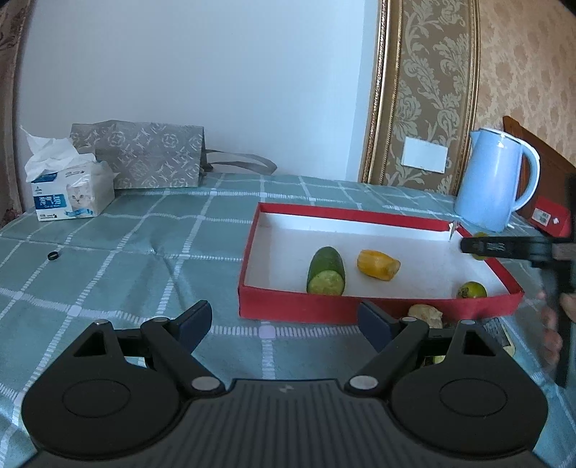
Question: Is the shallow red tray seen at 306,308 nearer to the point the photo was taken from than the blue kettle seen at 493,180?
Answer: Yep

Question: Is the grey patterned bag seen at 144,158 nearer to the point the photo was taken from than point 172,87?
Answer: Yep

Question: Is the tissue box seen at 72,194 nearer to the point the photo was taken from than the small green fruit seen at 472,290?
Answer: Nope

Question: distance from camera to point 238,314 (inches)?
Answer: 8.6 inches

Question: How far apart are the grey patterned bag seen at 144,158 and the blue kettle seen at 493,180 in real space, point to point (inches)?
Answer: 29.1 inches

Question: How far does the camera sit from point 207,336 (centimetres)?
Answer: 19.1 centimetres

